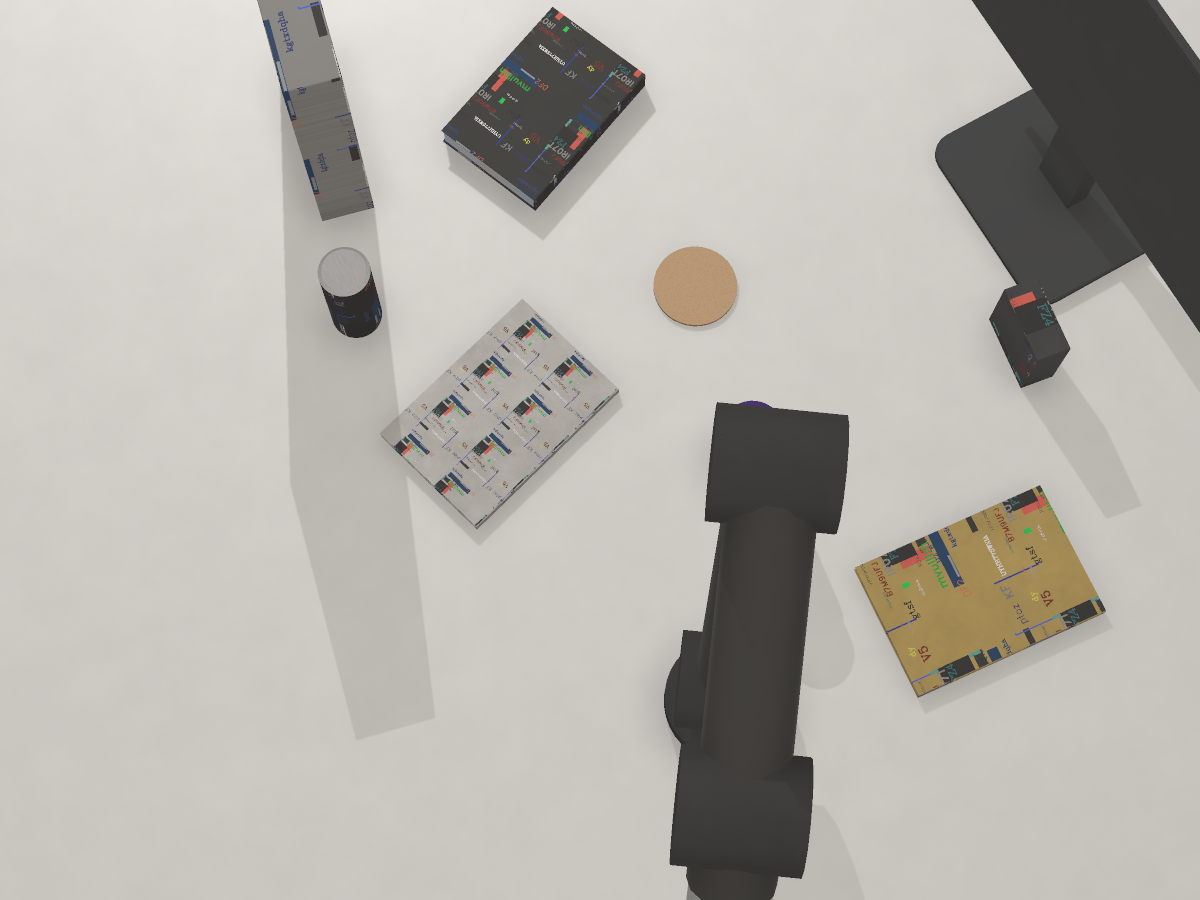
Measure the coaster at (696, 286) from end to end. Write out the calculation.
True size ≈ 8.8 cm
Edges: (653, 286), (736, 286)
Apparent size = 736 - 653 = 83 px
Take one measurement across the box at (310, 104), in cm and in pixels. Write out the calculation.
True size ≈ 5.7 cm
Edges: (288, 111), (346, 95)
Apparent size = sqrt((346 - 288)^2 + (111 - 95)^2) = 60 px
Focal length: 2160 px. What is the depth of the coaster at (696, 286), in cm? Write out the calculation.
Distance from the camera = focal length * true size / apparent size = 2160 * 8.8 / 83 = 229.0 cm
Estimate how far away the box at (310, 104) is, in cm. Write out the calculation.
Distance from the camera = focal length * true size / apparent size = 2160 * 5.7 / 60 = 205.2 cm
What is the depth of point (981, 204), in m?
2.323
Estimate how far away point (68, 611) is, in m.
2.204
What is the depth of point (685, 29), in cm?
239.1
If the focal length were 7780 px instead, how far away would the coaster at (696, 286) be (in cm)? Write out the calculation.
Distance from the camera = focal length * true size / apparent size = 7780 * 8.8 / 83 = 824.9 cm
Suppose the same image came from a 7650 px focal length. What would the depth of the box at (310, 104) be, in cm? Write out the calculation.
Distance from the camera = focal length * true size / apparent size = 7650 * 5.7 / 60 = 726.8 cm
